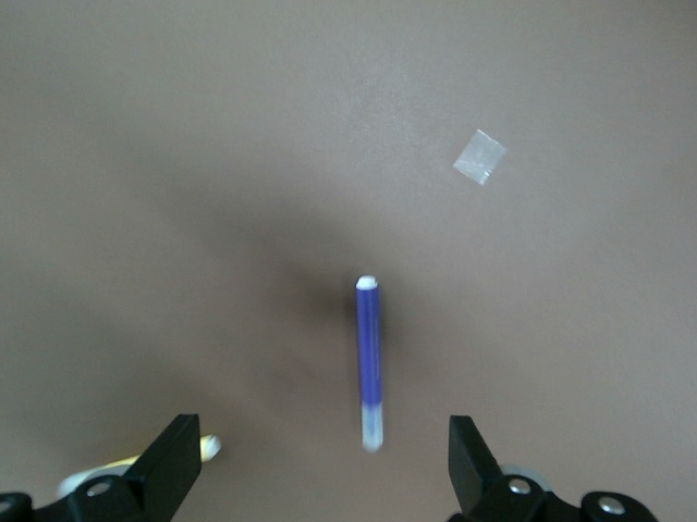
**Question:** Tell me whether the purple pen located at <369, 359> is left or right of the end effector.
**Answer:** right

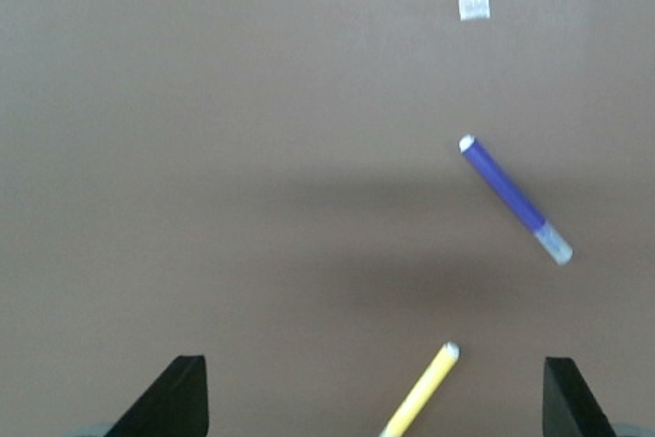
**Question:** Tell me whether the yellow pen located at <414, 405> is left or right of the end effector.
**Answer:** right

